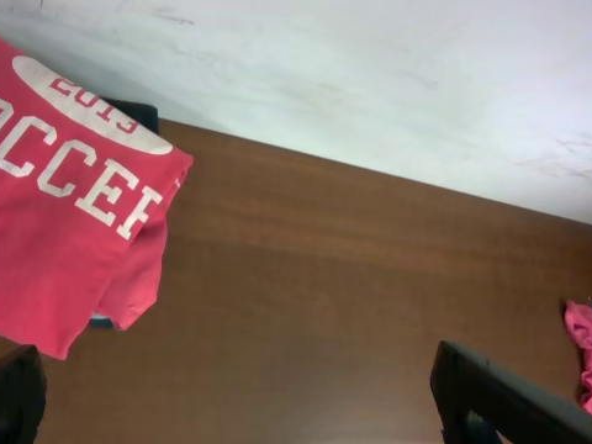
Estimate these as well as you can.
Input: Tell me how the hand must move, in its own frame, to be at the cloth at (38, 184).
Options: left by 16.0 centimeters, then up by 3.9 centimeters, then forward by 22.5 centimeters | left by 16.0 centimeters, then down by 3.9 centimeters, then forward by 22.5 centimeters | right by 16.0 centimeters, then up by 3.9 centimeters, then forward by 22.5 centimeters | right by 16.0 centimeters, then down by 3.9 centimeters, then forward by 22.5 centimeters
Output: left by 16.0 centimeters, then down by 3.9 centimeters, then forward by 22.5 centimeters
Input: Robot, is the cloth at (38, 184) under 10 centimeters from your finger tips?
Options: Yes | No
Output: No
